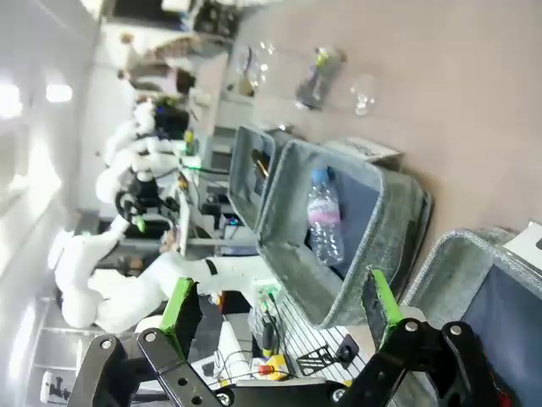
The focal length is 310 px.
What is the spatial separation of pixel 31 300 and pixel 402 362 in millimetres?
3830

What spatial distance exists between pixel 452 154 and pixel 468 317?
0.638 feet

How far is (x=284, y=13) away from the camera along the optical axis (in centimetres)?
79.3

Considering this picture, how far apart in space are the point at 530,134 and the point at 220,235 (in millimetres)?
2741

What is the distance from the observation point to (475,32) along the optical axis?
280 mm

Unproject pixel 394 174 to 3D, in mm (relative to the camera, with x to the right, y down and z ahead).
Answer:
(144, -41, 343)

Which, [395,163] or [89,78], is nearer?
[395,163]

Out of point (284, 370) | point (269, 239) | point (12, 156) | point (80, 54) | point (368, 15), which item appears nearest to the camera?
point (368, 15)

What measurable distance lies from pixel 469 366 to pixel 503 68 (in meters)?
0.342

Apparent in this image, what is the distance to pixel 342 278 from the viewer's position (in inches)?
19.84

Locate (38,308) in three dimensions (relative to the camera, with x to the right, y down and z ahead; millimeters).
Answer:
(-2724, 1159, 2757)

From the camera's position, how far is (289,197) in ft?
1.978

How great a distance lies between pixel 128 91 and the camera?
13.548ft

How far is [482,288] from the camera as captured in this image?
27.4 cm

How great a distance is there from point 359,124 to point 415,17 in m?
0.206

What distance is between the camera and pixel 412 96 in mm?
390

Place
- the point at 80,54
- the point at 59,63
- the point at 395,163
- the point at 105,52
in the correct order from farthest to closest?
the point at 105,52 → the point at 80,54 → the point at 59,63 → the point at 395,163

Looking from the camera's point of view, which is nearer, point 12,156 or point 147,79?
point 12,156

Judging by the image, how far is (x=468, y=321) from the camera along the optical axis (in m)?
0.283

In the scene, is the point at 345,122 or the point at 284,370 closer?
the point at 345,122

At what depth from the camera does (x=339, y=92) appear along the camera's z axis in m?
0.554

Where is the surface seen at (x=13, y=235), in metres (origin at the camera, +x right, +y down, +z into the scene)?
(-2.491, 0.254, 2.245)

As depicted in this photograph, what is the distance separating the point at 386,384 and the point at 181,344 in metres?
0.077
